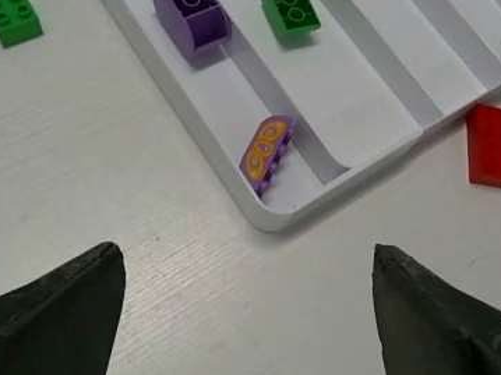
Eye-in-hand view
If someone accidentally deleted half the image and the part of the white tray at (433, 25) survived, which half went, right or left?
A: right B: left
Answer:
B
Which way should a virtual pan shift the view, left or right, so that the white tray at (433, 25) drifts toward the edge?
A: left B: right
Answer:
A
